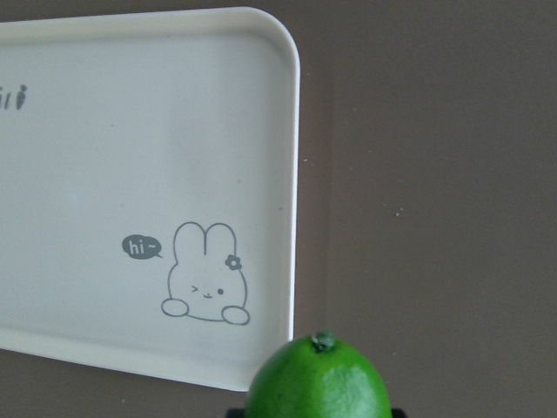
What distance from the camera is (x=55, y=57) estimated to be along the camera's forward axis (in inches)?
10.46

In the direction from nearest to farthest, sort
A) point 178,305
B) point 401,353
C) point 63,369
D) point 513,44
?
point 513,44 < point 401,353 < point 178,305 < point 63,369

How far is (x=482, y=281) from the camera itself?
0.706 feet

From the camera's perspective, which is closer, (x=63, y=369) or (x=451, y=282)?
(x=451, y=282)

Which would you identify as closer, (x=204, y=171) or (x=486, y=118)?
(x=486, y=118)

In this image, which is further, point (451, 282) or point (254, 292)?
point (254, 292)

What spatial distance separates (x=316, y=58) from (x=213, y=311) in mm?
164

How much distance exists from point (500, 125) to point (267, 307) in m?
0.16

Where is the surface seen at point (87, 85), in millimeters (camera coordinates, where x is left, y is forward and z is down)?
(125, 262, -79)

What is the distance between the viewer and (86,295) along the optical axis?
0.908 feet

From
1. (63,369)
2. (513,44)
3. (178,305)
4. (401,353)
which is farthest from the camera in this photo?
(63,369)

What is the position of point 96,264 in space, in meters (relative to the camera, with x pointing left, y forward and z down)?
(0.124, 0.273, 0.038)

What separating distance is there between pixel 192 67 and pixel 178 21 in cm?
2.7

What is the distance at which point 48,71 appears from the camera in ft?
0.88

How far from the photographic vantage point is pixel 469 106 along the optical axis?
0.684 feet

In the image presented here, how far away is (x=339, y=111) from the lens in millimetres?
225

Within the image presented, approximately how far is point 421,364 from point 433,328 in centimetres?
2.2

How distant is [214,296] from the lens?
0.831ft

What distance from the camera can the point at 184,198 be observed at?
252 millimetres

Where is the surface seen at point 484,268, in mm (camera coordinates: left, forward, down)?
(-109, 214, 33)

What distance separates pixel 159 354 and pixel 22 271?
0.392ft

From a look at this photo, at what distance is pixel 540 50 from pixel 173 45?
200 mm

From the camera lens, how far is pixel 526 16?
19.8 cm
